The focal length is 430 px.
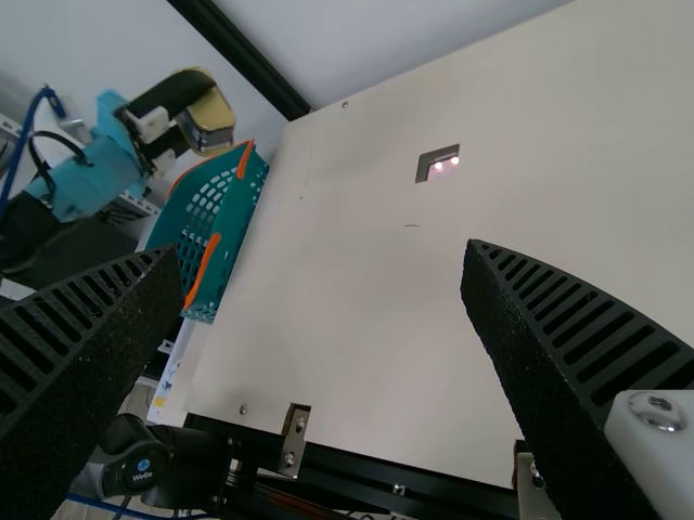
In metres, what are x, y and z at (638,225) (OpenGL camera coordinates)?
(0.267, 0.031, -0.387)

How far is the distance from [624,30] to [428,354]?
17.30 inches

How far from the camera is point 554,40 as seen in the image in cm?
55.1

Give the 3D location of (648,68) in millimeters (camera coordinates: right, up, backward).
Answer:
(322, 204, -450)

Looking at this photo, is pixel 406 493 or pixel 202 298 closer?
pixel 406 493

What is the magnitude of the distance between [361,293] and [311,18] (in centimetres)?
49.8

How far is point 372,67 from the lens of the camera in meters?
0.790

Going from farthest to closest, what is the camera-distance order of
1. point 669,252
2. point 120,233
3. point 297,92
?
point 120,233 > point 297,92 > point 669,252

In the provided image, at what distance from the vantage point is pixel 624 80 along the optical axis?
462 millimetres

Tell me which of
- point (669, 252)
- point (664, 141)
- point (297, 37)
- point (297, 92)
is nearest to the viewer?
point (669, 252)

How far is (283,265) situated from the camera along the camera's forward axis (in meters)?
0.689

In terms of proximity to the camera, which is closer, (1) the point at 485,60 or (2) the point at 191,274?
(1) the point at 485,60

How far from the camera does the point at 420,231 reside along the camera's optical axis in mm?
545

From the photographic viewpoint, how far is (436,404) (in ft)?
1.399

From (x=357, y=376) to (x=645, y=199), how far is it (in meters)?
0.347

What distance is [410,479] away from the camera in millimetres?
409

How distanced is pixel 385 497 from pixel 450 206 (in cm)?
33.6

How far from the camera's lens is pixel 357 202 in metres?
0.648

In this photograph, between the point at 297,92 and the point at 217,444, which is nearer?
the point at 217,444

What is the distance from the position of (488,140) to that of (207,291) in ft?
1.693

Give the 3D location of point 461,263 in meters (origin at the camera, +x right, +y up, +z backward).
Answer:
(0.130, -0.005, -0.487)

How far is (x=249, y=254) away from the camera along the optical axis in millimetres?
767

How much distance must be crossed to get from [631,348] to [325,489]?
0.459m
